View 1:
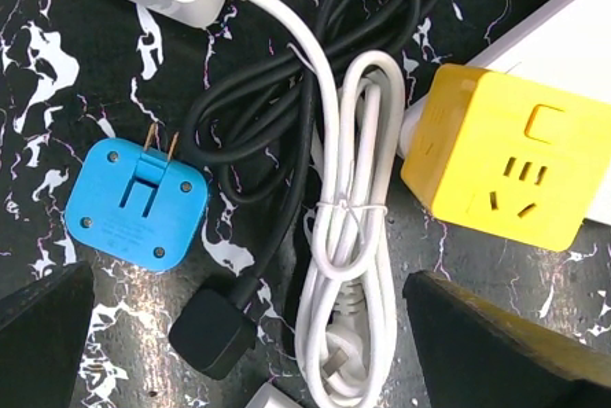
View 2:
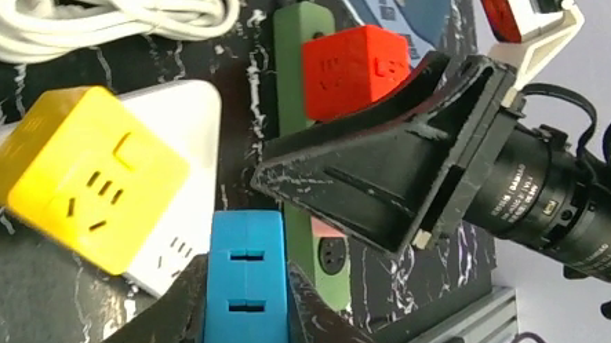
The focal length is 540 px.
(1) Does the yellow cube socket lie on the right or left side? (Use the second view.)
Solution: left
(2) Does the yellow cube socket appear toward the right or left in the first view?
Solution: right
